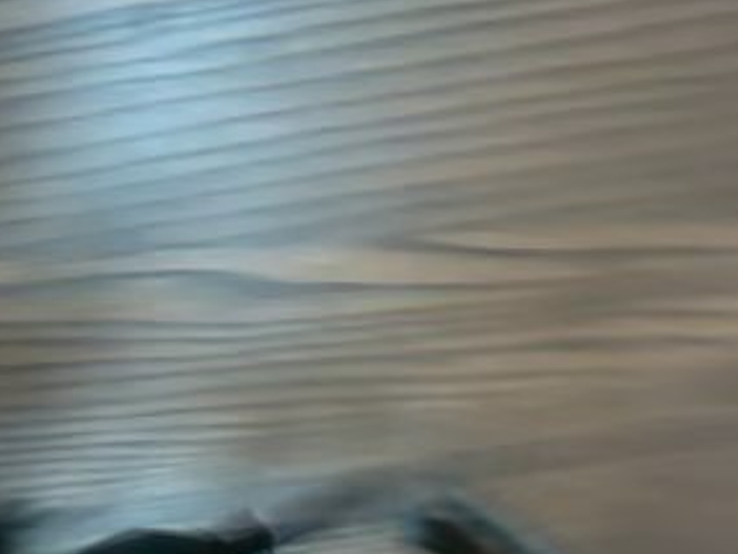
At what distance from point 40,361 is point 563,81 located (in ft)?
0.60

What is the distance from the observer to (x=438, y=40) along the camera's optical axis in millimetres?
258

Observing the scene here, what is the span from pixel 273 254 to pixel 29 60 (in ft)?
0.29

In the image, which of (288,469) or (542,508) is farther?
(542,508)

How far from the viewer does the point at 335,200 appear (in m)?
0.25

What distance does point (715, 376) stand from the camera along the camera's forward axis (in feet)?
1.06

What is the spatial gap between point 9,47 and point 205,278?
8.3 cm

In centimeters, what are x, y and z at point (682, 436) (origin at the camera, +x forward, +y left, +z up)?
(32.1, -11.0, -5.7)

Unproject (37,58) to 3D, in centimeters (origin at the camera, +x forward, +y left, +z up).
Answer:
(21.2, 8.8, 5.8)

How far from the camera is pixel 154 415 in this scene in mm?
242

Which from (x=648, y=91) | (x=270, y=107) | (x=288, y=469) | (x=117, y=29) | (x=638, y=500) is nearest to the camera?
(x=117, y=29)

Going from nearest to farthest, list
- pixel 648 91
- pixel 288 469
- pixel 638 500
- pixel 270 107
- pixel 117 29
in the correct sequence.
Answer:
pixel 117 29 < pixel 270 107 < pixel 288 469 < pixel 648 91 < pixel 638 500

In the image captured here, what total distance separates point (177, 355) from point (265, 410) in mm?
33

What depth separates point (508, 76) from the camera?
0.884 ft

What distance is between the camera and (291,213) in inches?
9.77

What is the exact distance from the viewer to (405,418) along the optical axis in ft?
0.90

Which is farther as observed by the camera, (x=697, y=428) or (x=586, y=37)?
(x=697, y=428)

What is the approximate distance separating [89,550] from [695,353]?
217 millimetres

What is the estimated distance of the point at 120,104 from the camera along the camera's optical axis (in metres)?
0.22

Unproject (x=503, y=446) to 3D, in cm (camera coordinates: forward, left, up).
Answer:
(29.2, -4.3, -5.6)

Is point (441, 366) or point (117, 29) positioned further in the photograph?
point (441, 366)

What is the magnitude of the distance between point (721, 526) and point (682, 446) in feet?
0.13

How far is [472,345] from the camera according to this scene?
11.04 inches
